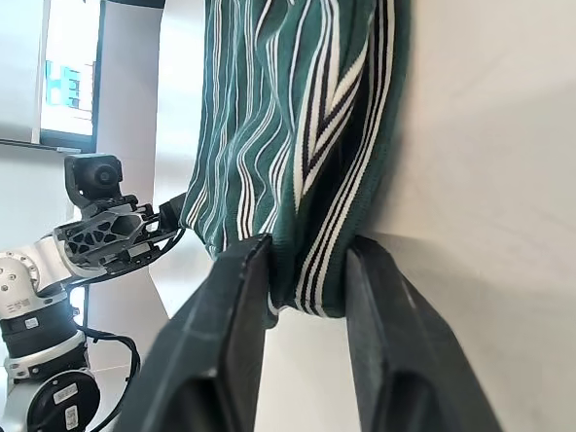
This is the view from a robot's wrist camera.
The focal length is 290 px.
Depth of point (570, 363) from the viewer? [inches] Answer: around 2.1 in
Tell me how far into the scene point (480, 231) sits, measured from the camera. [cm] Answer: around 6.8 cm
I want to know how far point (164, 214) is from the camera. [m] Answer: around 0.311 m
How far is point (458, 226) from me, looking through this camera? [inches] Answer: around 2.8 in
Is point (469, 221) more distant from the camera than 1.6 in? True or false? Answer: true
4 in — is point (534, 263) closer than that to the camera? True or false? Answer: true
